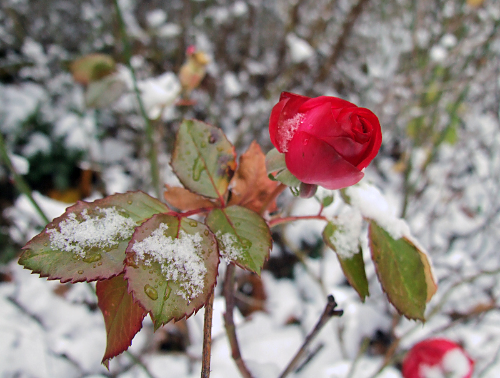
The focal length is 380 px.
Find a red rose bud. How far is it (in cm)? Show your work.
Pixel: (324, 138)
Endpoints: (270, 117), (373, 157)
Apparent size = √((373 − 270)² + (157 − 117)²) = 110 px
True size ≈ 3.5 cm
Depth = focal length × true size ÷ apparent size = 380 × 3.5 ÷ 110 = 12.1 cm
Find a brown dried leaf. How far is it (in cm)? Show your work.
Pixel: (253, 181)
Endpoints: (252, 142), (255, 211)
Apparent size = √((255 − 252)² + (211 − 142)²) = 69 px
True size ≈ 3.0 cm
Depth = focal length × true size ÷ apparent size = 380 × 3.0 ÷ 69 = 16.5 cm
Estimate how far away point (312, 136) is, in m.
0.12
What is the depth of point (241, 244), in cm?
13.0
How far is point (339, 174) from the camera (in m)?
0.12
